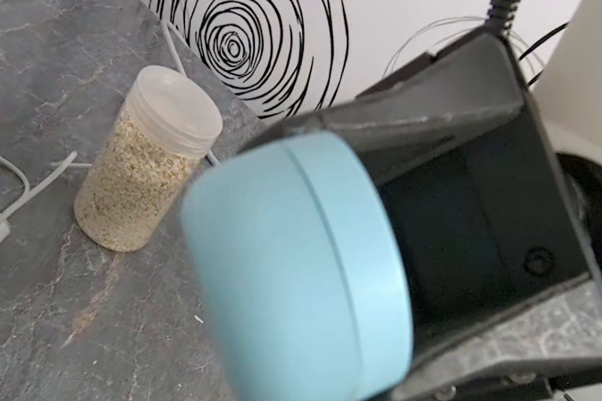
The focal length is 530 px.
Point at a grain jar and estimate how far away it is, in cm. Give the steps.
Position in the image: (169, 123)
Edge pixels: (100, 243), (191, 81)
Size in the image = √((191 − 100)² + (243 − 81)²) = 186 px
True size ≈ 13.4 cm
Distance from the camera = focal length × true size / size in the image = 530 × 13.4 / 186 = 38.2 cm
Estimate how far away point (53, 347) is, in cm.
34.0
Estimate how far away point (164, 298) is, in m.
0.421
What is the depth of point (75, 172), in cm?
44.0
